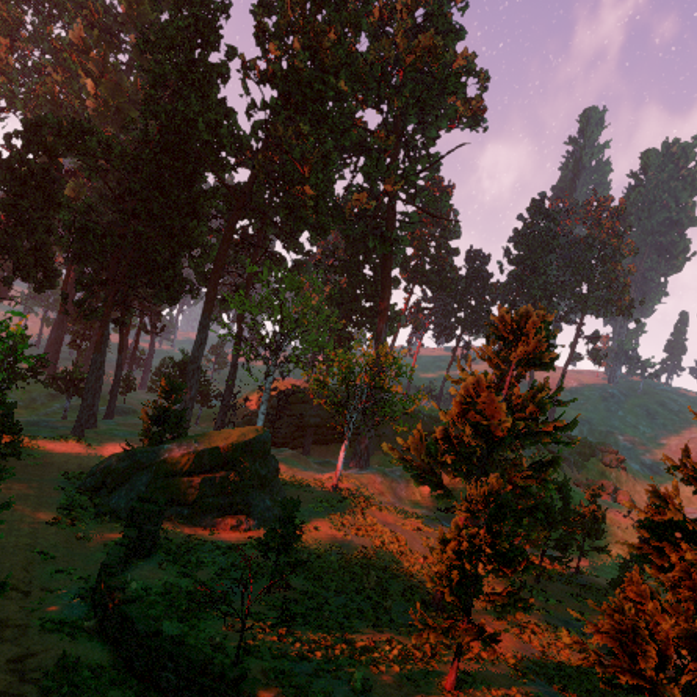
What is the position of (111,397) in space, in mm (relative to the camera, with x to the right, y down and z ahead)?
(-21087, 4591, 45612)

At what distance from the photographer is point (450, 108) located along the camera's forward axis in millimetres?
45765

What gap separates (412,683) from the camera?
13.1 m

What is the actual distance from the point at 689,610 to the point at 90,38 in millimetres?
87275

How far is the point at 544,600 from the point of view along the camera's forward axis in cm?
2501

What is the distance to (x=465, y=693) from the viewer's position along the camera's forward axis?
13.2m

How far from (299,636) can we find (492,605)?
6.11m

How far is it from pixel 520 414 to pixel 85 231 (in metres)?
33.9

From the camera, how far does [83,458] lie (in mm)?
30549

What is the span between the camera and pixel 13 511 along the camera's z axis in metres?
20.7

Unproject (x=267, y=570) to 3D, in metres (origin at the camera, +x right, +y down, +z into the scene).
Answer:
(-3.36, 9.27, 20.04)

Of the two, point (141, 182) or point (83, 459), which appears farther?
point (141, 182)

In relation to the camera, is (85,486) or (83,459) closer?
(85,486)

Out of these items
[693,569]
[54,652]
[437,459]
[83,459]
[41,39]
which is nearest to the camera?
[693,569]

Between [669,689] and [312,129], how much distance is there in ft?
143

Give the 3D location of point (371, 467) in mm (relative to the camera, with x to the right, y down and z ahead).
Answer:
(2167, 10872, 44165)

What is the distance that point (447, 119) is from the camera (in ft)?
152

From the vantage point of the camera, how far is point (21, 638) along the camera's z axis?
11956 millimetres

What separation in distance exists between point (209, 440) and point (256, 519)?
15.2 feet

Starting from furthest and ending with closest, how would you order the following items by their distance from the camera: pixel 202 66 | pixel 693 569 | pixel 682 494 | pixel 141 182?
pixel 682 494 > pixel 202 66 > pixel 141 182 > pixel 693 569

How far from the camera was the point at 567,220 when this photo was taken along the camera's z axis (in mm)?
74314

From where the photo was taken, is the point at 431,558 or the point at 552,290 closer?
the point at 431,558

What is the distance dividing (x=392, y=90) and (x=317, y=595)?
41482 mm
